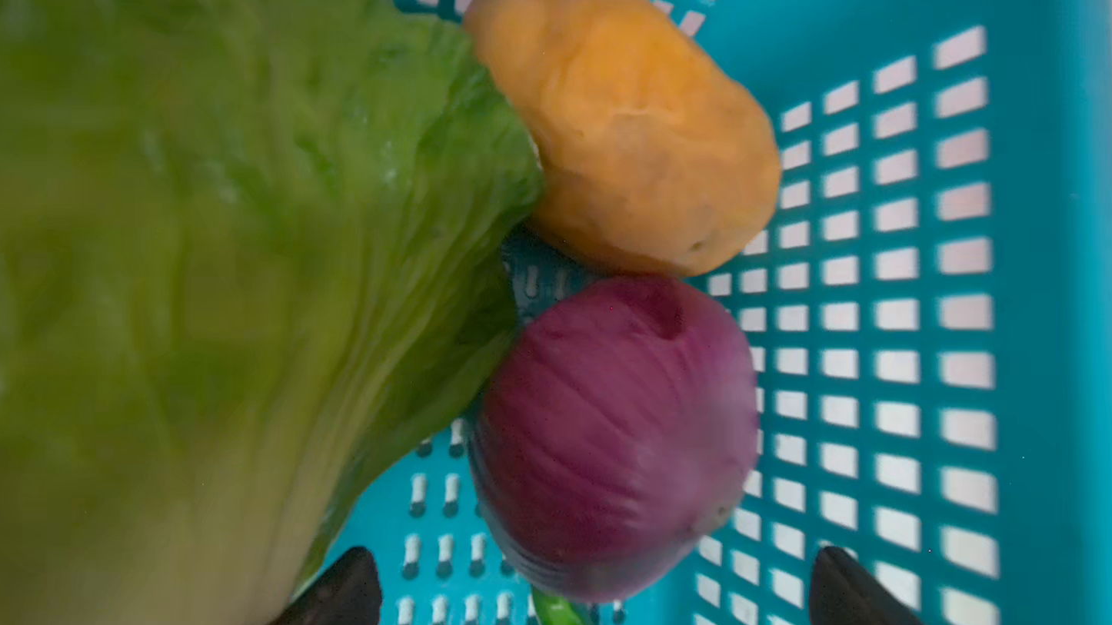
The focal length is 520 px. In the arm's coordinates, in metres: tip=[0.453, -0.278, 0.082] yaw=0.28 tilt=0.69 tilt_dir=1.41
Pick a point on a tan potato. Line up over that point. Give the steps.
Tan potato: at (652, 133)
Where the gripper would land: (575, 570)
Gap right in the picture ≈ 0.016 m
Gap up in the picture ≈ 0.085 m
Picture right, in the arm's axes = (cos(yaw), sin(yaw)) = (cos(0.28), sin(0.28)) = (0.961, 0.276)
Picture up, in the arm's axes = (-sin(yaw), cos(yaw)) = (-0.276, 0.961)
Move = gap right × picture right + gap up × picture up = 0.016 × (0.961, 0.276) + 0.085 × (-0.276, 0.961) = (-0.008, 0.086) m
New position = tip + move = (0.453, -0.278) + (-0.008, 0.086) = (0.445, -0.192) m
Length of the move = √((-0.008)² + 0.086²) = 0.086 m
Lined up before the move (within 0.02 m)? 0.086 ≥ 0.02, so no
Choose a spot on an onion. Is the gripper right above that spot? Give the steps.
Onion: at (616, 427)
Where the gripper would land: (575, 570)
Gap right in the picture ≈ 0.006 m
Gap up in the picture ≈ 0.027 m
Picture right, in the arm's axes = (cos(yaw), sin(yaw)) = (cos(0.28), sin(0.28)) = (0.961, 0.276)
Picture up, in the arm's axes = (-sin(yaw), cos(yaw)) = (-0.276, 0.961)
Move = gap right × picture right + gap up × picture up = 0.006 × (0.961, 0.276) + 0.027 × (-0.276, 0.961) = (-0.002, 0.028) m
New position = tip + move = (0.453, -0.278) + (-0.002, 0.028) = (0.451, -0.250) m
Length of the move = √((-0.002)² + 0.028²) = 0.028 m
Lined up (within 0.02 m)? 0.028 ≥ 0.02, so no
